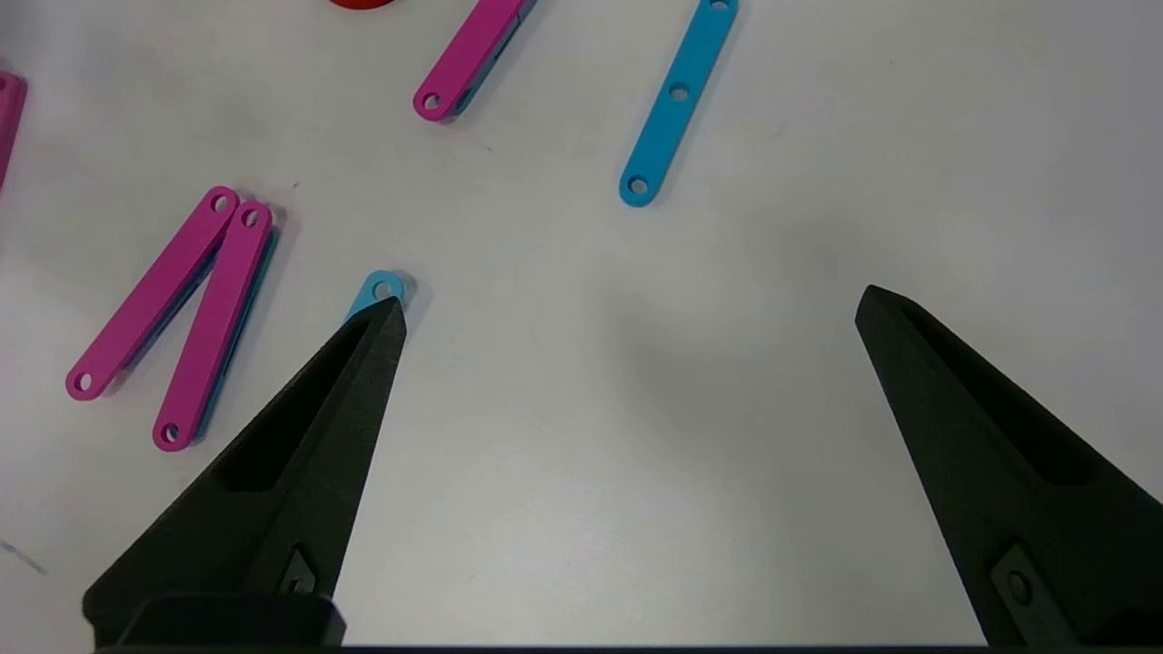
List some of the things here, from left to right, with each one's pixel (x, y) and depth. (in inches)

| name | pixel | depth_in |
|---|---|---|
| magenta plastic strip | [169, 277] | 11.7 |
| magenta plastic strip | [203, 357] | 11.3 |
| blue plastic strip | [390, 284] | 11.1 |
| magenta plastic strip | [448, 87] | 11.5 |
| blue plastic strip | [661, 137] | 11.0 |

